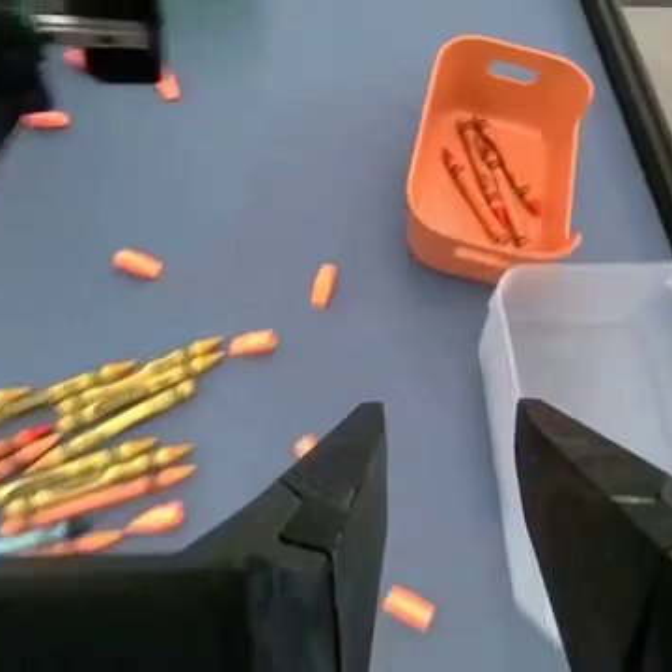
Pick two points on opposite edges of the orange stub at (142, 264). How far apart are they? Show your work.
Real size ≈ 2.8 cm
Edges: (113, 255), (161, 271)
Size in pixels = √((161 − 113)² + (271 − 255)²) = 51 px
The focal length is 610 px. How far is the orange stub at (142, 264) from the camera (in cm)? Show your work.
Depth = focal length × real size ÷ size in pixels = 610 × 2.8 ÷ 51 = 33.5 cm
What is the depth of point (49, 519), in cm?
29.9
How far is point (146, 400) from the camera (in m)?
0.331
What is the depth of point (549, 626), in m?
0.265
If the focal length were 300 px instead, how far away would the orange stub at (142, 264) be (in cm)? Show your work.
Depth = focal length × real size ÷ size in pixels = 300 × 2.8 ÷ 51 = 16.5 cm
